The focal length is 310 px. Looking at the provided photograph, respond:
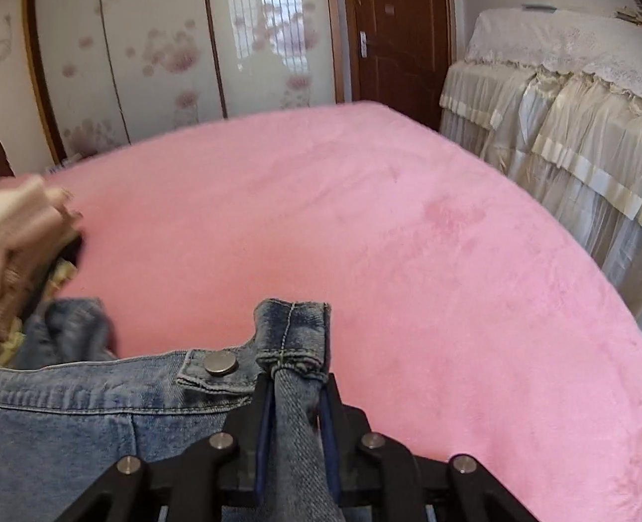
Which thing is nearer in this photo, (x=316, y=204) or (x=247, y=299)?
(x=247, y=299)

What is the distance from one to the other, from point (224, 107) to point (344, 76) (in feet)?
2.458

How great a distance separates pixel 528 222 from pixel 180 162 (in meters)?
0.745

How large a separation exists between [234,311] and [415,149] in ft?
1.734

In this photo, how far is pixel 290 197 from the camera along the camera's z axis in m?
0.437

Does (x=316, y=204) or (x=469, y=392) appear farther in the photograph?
(x=316, y=204)

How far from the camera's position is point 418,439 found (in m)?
0.158

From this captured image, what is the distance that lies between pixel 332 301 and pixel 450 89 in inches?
63.26

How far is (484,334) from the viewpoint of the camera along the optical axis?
0.718ft

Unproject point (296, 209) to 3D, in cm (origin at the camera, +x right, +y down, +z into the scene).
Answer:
(-3.2, -6.9, 40.5)

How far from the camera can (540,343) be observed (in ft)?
0.673

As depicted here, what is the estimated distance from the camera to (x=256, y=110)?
66.67 inches

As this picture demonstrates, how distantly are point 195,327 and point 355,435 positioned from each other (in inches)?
8.19

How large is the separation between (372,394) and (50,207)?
46.9 centimetres

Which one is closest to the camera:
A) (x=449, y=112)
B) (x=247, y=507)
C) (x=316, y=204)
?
(x=247, y=507)

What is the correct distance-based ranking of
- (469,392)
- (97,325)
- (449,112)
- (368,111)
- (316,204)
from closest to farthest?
1. (469,392)
2. (97,325)
3. (316,204)
4. (368,111)
5. (449,112)

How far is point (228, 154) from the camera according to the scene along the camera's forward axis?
2.223ft

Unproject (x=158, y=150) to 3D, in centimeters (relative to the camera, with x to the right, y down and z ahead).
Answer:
(-52.4, -38.4, 86.1)

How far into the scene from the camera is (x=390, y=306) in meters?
0.252

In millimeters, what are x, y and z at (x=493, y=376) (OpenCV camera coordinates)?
(130, 79, 187)

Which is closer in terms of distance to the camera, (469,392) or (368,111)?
(469,392)

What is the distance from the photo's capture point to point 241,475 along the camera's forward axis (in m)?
0.057

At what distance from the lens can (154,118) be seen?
160.3 cm
